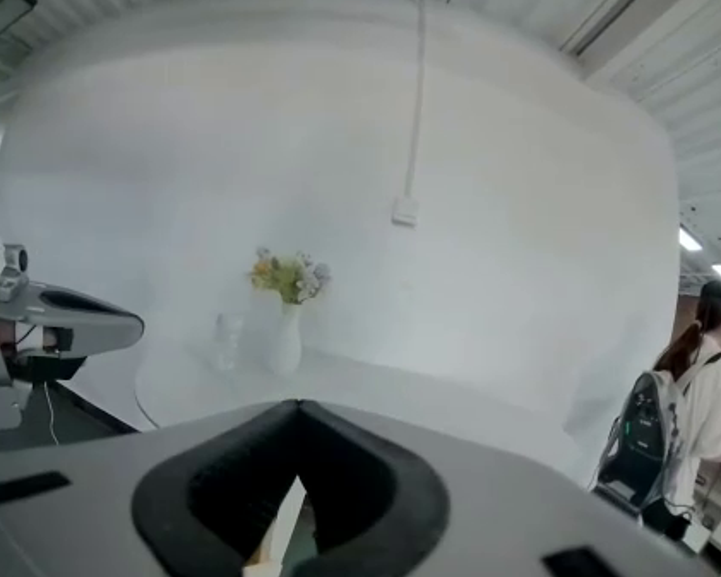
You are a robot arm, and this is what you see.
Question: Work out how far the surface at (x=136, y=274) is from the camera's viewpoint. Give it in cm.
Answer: about 87.5 centimetres

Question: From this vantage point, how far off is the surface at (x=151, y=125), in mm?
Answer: about 841 millimetres

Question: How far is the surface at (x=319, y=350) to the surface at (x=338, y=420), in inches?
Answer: about 35.3 inches

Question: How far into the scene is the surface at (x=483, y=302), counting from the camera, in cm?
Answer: about 101.6 centimetres

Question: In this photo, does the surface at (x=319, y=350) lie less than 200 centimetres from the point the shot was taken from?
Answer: yep

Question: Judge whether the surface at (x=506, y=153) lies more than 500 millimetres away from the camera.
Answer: yep

